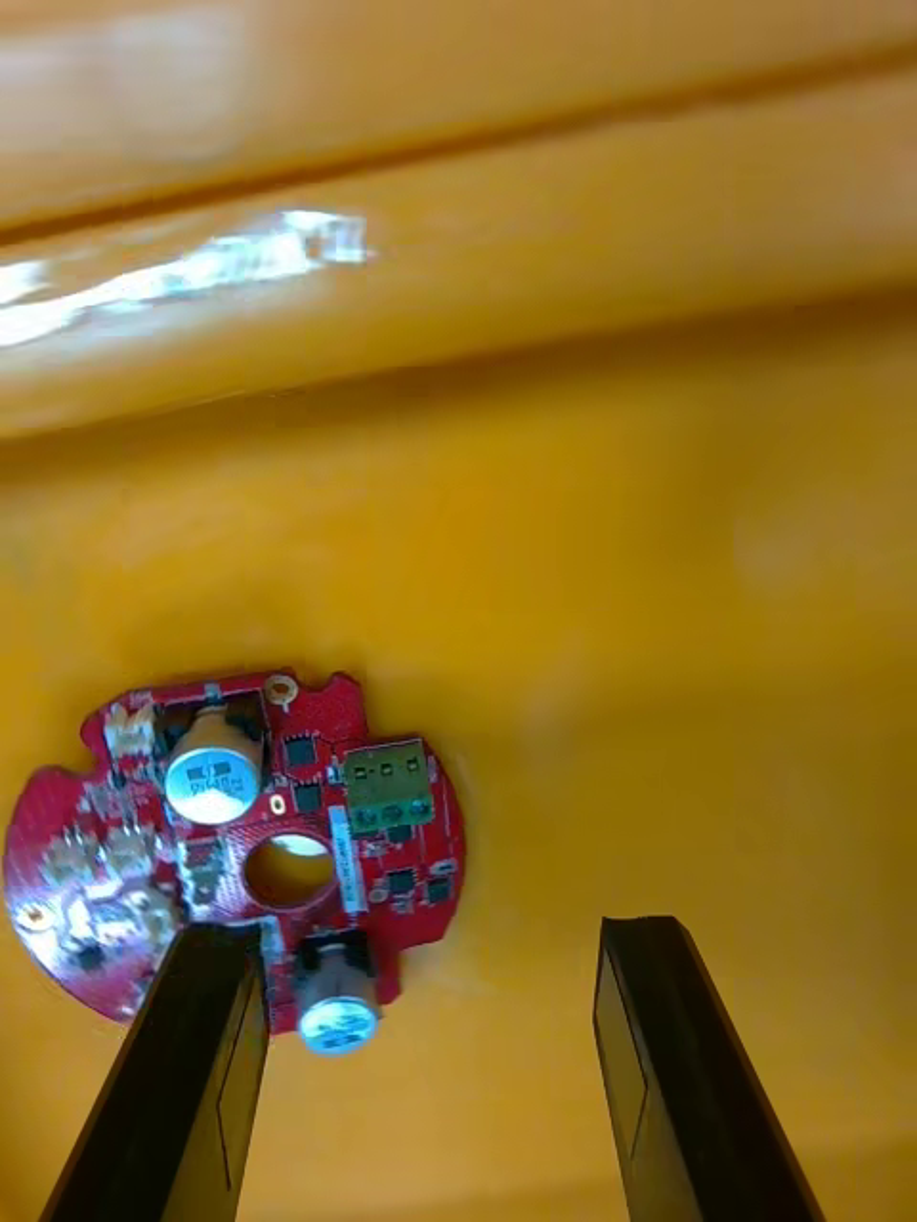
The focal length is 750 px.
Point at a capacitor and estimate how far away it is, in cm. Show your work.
Pixel: (214, 770)
Edges: (183, 817), (243, 734)
Apparent span = sqrt((243 - 183)^2 + (817 - 734)^2) = 102 px
True span ≈ 1.7 cm
Distance = focal length * true span / apparent span = 750 * 1.7 / 102 = 12.5 cm
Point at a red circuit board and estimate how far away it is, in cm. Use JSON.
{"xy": [104, 881], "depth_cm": 14.7}
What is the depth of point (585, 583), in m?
0.14
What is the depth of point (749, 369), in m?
0.13
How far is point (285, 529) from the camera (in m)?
0.14
